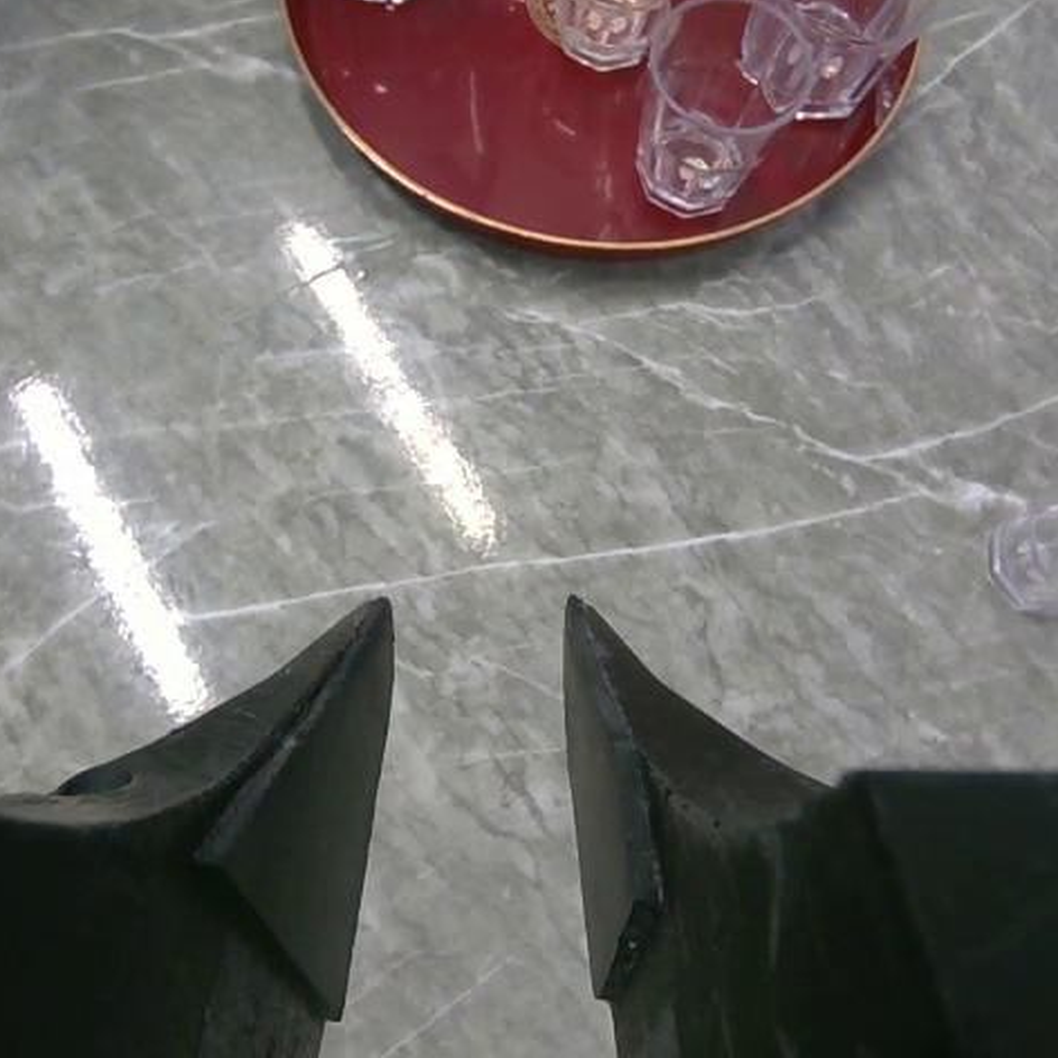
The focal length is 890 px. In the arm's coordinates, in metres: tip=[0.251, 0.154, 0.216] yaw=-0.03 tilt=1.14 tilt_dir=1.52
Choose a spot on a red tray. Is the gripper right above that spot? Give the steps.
Red tray: at (451, 88)
Where the gripper would land: (476, 697)
Offset right in the picture ≈ -0.015 m
Offset up in the picture ≈ 0.279 m
Picture right, in the arm's axes = (cos(yaw), sin(yaw)) = (cos(-0.03), sin(-0.03)) = (1.000, -0.030)
Picture up, in the arm's axes = (-sin(yaw), cos(yaw)) = (0.030, 1.000)
Move = offset right × picture right + offset up × picture up = -0.015 × (1.000, -0.030) + 0.279 × (0.030, 1.000) = (-0.007, 0.279) m
New position = tip + move = (0.251, 0.154) + (-0.007, 0.279) = (0.244, 0.433) m
Length of the move = √((-0.007)² + 0.279²) = 0.279 m
Lined up (within 0.02 m)? 0.279 ≥ 0.02, so no
